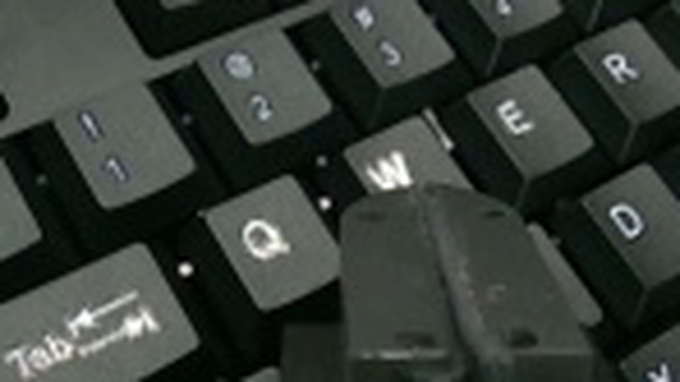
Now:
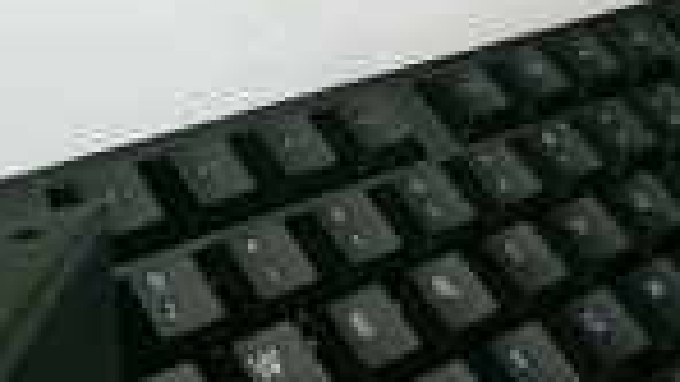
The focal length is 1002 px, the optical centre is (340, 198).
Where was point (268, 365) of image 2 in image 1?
[392, 176]
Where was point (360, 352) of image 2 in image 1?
[513, 155]
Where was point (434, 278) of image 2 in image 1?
[607, 55]
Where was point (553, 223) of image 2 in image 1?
out of view
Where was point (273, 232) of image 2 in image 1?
out of view
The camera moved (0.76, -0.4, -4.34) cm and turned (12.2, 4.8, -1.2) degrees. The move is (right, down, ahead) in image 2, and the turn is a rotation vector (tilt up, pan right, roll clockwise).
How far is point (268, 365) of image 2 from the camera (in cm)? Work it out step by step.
In image 1: (392, 176)
Lens distortion: small
Corrected for the turn = (392, 176) rotated by (-12.2, -4.8, 1.2) degrees = (306, 392)
Disparity in x = 306 - 268 = 38 px
Pixels from centre = 306 - 340 = -34 px
Depth = (focal length * move right - pixels from centre * move ahead) / disparity = (1002 * 0.76 - (-34) * (-4.34)) / 38 = (761.52 - 147.56) / 38 = 613.96 / 38 = 16.2 cm
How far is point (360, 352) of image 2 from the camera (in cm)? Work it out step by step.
In image 1: (513, 155)
Lens distortion: small
Corrected for the turn = (513, 155) rotated by (-12.2, -4.8, 1.2) degrees = (428, 372)
Disparity in x = 428 - 360 = 68 px
Pixels from centre = 428 - 340 = 88 px
Depth = (focal length * move right - pixels from centre * move ahead) / disparity = (1002 * 0.76 - 88 * (-4.34)) / 68 = (761.52 - (-381.92)) / 68 = 1143.44 / 68 = 16.8 cm
